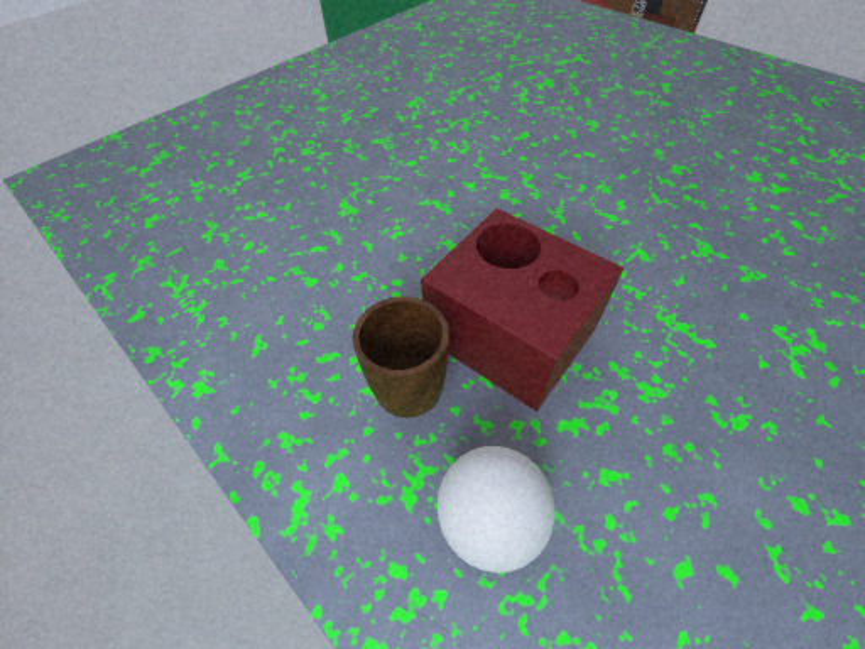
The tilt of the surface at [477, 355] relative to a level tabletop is 90°.
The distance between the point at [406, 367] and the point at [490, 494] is 4 inches.
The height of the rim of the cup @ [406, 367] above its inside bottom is 2 inches.
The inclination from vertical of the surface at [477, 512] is 61°.
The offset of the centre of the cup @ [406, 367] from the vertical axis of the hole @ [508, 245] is 3 inches.
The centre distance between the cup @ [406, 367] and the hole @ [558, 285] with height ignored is 4 inches.
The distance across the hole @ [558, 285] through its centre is 1 inch.
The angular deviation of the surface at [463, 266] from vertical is 90°.
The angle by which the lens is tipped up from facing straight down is 36°.
